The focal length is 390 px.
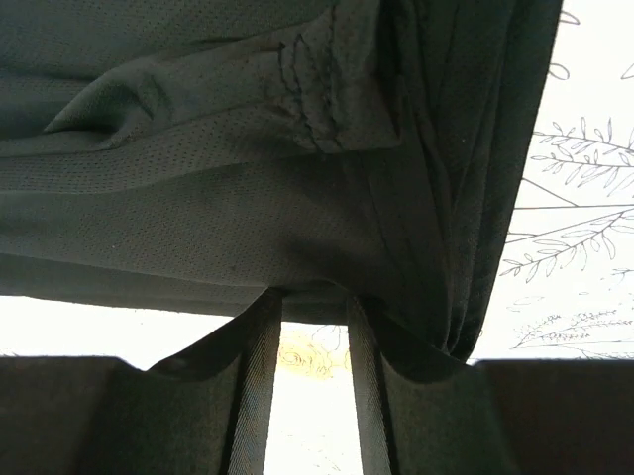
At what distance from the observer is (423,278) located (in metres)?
0.128

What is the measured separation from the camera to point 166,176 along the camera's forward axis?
12.1 centimetres

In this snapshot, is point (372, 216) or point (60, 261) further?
point (60, 261)

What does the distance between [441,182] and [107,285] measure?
15.4 centimetres

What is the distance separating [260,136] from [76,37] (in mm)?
65

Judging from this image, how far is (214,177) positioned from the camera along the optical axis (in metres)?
0.123

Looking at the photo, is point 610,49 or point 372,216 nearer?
point 610,49

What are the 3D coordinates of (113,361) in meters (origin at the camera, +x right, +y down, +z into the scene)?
(-0.018, 0.011, 0.035)

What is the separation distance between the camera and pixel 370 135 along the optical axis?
102mm

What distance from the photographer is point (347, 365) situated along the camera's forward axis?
0.603ft

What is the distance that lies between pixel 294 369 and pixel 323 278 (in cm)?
8.2

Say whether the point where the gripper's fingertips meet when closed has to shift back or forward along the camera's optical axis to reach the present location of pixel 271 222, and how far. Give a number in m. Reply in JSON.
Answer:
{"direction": "back", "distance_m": 0.023}

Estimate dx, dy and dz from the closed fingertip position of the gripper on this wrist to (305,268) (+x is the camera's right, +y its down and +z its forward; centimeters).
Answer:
(-0.3, -1.0, -1.4)

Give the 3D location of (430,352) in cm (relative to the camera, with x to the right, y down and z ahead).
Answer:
(2.4, 2.4, 8.3)

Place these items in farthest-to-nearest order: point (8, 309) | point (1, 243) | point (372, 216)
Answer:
point (8, 309) → point (1, 243) → point (372, 216)

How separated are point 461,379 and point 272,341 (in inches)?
3.27

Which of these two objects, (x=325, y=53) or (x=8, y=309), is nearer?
(x=325, y=53)

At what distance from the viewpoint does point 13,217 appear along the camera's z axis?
0.522 ft

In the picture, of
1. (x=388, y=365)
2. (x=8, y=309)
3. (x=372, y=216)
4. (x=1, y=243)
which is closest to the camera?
(x=388, y=365)

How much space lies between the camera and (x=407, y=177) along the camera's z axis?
0.110 m

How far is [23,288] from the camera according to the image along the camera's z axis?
0.640 feet

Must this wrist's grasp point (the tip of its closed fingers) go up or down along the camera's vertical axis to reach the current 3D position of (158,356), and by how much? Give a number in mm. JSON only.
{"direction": "down", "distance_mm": 47}

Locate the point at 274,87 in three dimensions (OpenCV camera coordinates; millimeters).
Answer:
(-11, -40, 101)

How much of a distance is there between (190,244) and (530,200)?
0.359 feet

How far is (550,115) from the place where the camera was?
95 millimetres

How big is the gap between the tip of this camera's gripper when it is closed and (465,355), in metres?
0.064

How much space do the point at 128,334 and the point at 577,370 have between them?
0.228 m
